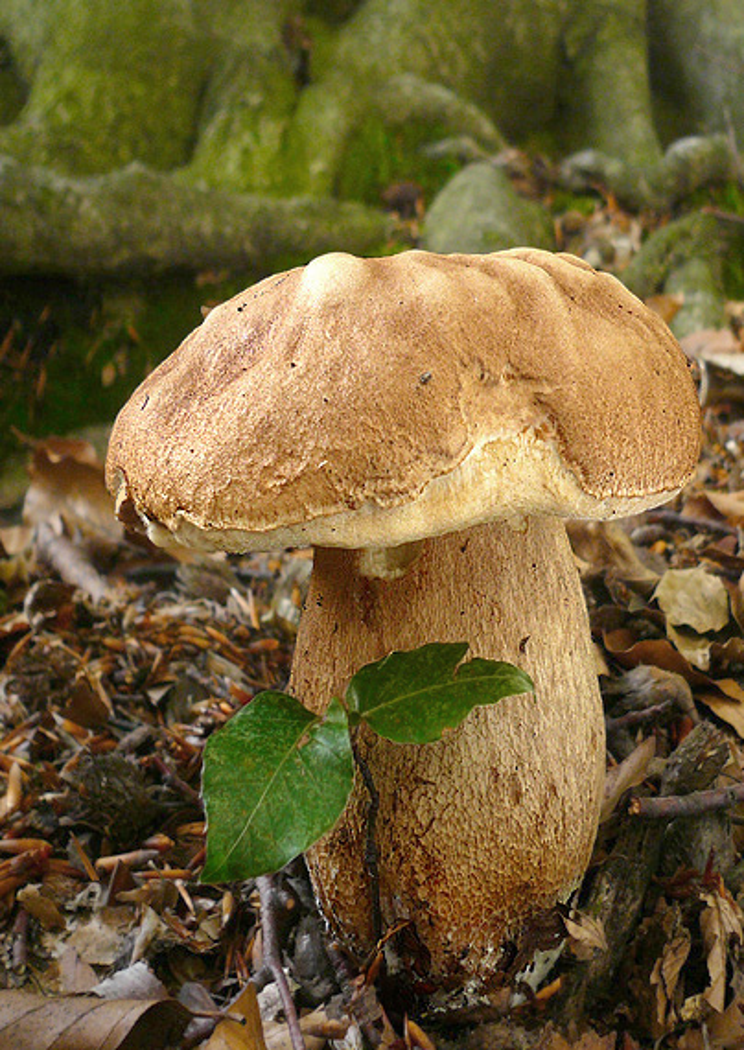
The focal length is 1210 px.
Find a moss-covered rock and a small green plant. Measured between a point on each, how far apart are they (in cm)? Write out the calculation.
Moss-covered rock: at (485, 216), depth ≈ 66.7 cm
Small green plant: at (315, 754), depth ≈ 22.8 cm
Difference in the image plane ≈ 22.6 cm
Depth difference = 66.7 - 22.8 = 43.9 cm
Total distance = sqrt(difference in the image plane^2 + depth difference^2) = sqrt(22.6^2 + 43.9^2) = 49.4 cm
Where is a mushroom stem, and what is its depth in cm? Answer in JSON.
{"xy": [485, 772], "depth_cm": 26.1}
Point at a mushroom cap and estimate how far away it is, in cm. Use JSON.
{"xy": [406, 404], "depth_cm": 22.1}
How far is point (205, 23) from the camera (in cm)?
67.2
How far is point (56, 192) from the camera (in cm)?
58.6
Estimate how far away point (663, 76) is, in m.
0.89
